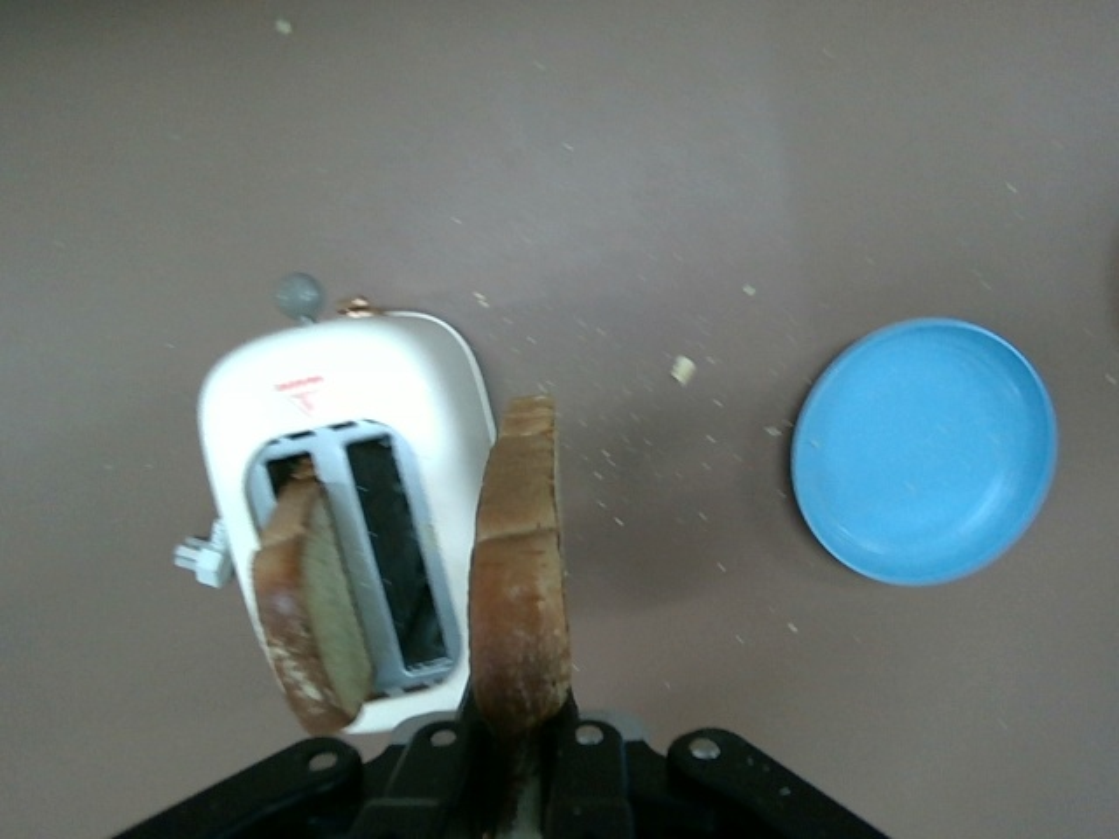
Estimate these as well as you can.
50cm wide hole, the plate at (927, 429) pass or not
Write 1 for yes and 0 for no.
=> 1
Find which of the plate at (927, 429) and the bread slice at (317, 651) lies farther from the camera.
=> Between the plate at (927, 429) and the bread slice at (317, 651), the greater distance from the camera belongs to the plate.
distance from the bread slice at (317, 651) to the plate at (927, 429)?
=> The real-world distance between the bread slice at (317, 651) and the plate at (927, 429) is approximately 452mm.
